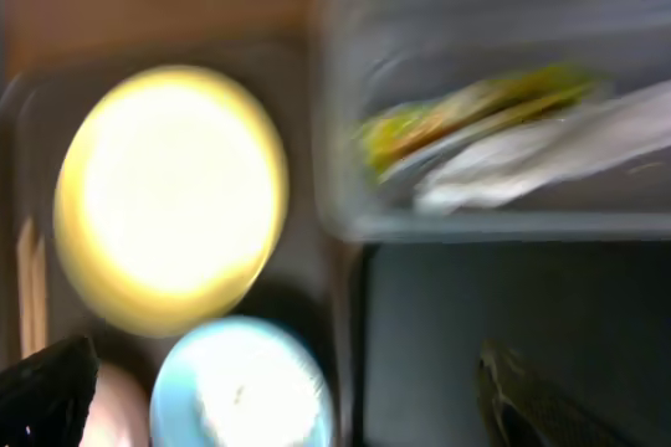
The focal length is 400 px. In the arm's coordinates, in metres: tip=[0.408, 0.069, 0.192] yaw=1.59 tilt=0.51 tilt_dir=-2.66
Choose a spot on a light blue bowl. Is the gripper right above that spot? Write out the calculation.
Light blue bowl: pixel (177, 426)
Where the gripper would land: (348, 277)
Offset right in the picture ≈ -0.122 m
Offset up in the picture ≈ -0.111 m
Picture right, in the arm's axes = (cos(yaw), sin(yaw)) = (cos(1.59), sin(1.59)) = (-0.019, 1.000)
Picture up, in the arm's axes = (-sin(yaw), cos(yaw)) = (-1.000, -0.019)
Move = offset right × picture right + offset up × picture up = -0.122 × (-0.019, 1.000) + (-0.111) × (-1.000, -0.019) = (0.113, -0.120) m
New position = tip + move = (0.408, 0.069) + (0.113, -0.120) = (0.521, -0.051) m
Length of the move = √(0.113² + (-0.120)²) = 0.165 m
Lined up (within 0.02 m)? 0.165 ≥ 0.02, so no
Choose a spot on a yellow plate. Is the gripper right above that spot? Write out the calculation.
Yellow plate: pixel (174, 184)
Where the gripper would land: (348, 277)
Offset right in the picture ≈ -0.135 m
Offset up in the picture ≈ 0.069 m
Picture right, in the arm's axes = (cos(yaw), sin(yaw)) = (cos(1.59), sin(1.59)) = (-0.019, 1.000)
Picture up, in the arm's axes = (-sin(yaw), cos(yaw)) = (-1.000, -0.019)
Move = offset right × picture right + offset up × picture up = -0.135 × (-0.019, 1.000) + 0.069 × (-1.000, -0.019) = (-0.066, -0.136) m
New position = tip + move = (0.408, 0.069) + (-0.066, -0.136) = (0.342, -0.067) m
Length of the move = √((-0.066)² + (-0.136)²) = 0.151 m
Lined up (within 0.02 m)? 0.151 ≥ 0.02, so no
